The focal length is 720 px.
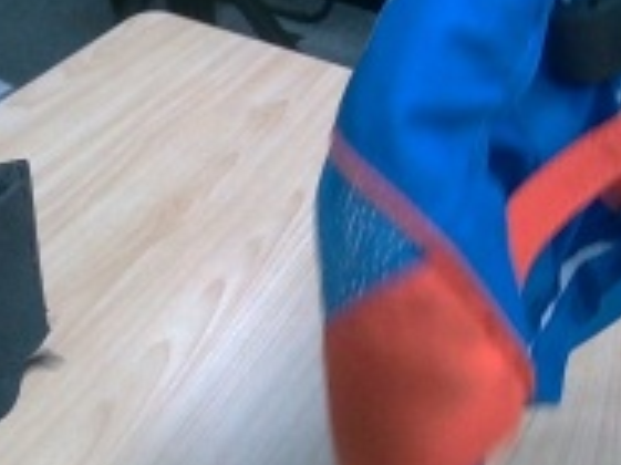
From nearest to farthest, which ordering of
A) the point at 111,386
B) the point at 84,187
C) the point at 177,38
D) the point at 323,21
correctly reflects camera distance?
the point at 111,386 → the point at 84,187 → the point at 177,38 → the point at 323,21

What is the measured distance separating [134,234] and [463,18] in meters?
0.34

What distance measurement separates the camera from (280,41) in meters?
1.53

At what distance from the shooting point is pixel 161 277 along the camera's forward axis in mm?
414

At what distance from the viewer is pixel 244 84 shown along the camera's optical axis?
0.55 metres

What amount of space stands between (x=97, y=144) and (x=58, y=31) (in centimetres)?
144.2

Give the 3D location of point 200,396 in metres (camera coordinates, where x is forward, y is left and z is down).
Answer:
(0.360, 0.054, 0.080)

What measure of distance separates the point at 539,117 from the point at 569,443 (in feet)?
0.70

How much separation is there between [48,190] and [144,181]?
6.3cm

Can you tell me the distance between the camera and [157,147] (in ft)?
1.62

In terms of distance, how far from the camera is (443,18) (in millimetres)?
130

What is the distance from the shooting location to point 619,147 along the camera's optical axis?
0.18 meters

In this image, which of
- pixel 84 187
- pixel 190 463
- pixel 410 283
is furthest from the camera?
pixel 84 187

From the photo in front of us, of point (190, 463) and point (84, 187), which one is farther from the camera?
point (84, 187)

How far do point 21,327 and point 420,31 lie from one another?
8.5 centimetres

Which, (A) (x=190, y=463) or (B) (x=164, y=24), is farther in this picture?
(B) (x=164, y=24)

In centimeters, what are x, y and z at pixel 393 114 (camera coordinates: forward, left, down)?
(12.5, -1.4, -2.1)

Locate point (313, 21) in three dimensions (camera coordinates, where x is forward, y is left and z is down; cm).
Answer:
(176.6, -0.8, -52.8)

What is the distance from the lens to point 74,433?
34.7 cm

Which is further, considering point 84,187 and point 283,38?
point 283,38

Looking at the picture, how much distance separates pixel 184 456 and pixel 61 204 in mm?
196

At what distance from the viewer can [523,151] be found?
173mm

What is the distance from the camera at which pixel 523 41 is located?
13.2 centimetres
